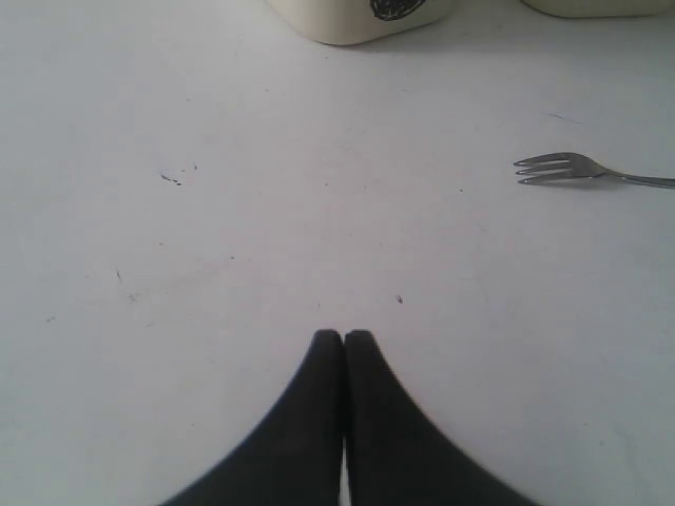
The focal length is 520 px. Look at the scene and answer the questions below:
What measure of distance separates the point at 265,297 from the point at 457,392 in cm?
8.8

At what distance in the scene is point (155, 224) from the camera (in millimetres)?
250

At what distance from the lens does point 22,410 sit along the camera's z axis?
0.188m

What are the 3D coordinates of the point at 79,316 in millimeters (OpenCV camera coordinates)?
(-105, 36, 215)

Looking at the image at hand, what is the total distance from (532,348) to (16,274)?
0.733ft

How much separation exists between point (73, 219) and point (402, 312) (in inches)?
6.32

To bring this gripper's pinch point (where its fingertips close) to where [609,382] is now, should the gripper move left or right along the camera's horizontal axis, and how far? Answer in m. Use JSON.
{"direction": "right", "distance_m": 0.109}

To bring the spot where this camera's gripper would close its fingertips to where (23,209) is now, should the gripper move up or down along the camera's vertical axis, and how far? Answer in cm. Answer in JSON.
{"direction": "up", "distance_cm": 4.2}

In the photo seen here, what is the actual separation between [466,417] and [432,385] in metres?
0.017

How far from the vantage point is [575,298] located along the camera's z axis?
240 mm

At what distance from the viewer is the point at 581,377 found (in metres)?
0.214

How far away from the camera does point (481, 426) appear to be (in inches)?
7.73

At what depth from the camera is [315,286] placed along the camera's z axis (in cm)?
23.2

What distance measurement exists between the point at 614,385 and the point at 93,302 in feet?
0.713

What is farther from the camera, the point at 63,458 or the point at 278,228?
the point at 278,228

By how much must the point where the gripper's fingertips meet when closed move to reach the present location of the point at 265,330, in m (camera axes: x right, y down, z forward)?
(-0.031, 0.010, 0.096)

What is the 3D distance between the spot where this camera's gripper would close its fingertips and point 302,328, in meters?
0.100

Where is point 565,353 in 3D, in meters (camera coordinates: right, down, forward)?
(0.097, 0.052, 0.220)

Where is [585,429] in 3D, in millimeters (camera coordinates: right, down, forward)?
(95, 76, 199)

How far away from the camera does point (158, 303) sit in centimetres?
22.1

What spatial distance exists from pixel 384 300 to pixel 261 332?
2.19 inches

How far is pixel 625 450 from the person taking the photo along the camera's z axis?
0.638ft

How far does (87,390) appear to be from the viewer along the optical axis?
19.5cm
